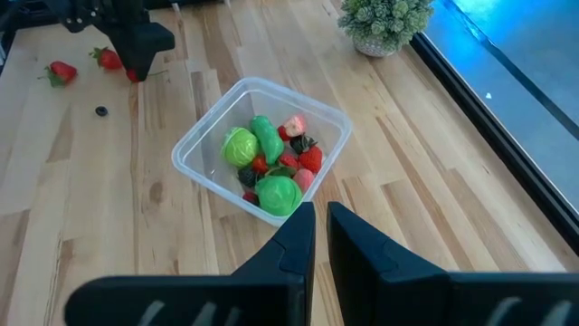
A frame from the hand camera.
> Could you tell me how far apart the tupperware located at (x=219, y=122) and the surface at (x=463, y=89) really are?
403 millimetres.
> Could you tell me how far apart the surface at (x=538, y=26) and the surface at (x=218, y=178) really are?
2769 millimetres.
> Could you tell me how far apart the surface at (x=414, y=59) and the surface at (x=6, y=244) really are?
682 millimetres.
